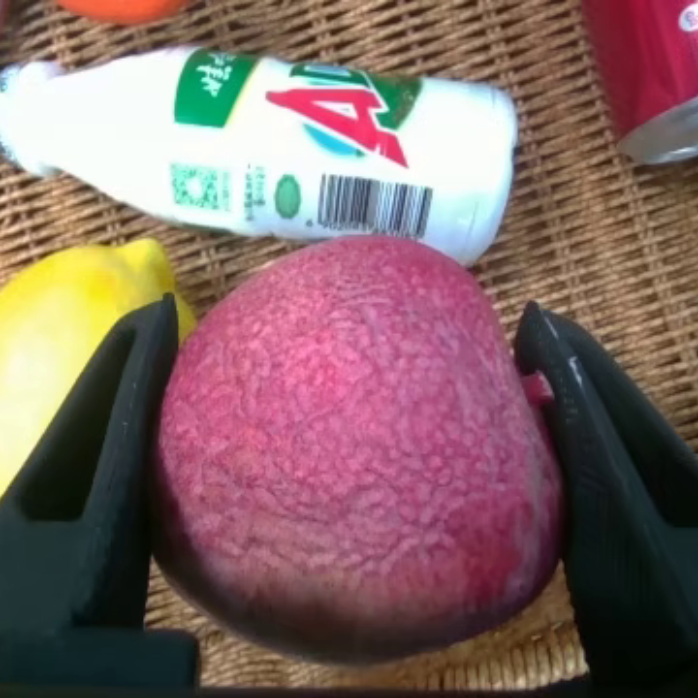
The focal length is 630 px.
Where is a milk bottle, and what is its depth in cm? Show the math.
Pixel: (262, 144)
Endpoints: (238, 233), (262, 56)
Size in the image = √((262 − 238)² + (233 − 56)²) = 179 px
Physical size ≈ 4.7 cm
Depth = focal length × physical size / size in the image = 630 × 4.7 / 179 = 16.5 cm
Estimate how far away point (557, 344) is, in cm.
11.2
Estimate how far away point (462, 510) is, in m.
0.085
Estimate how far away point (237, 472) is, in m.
0.090
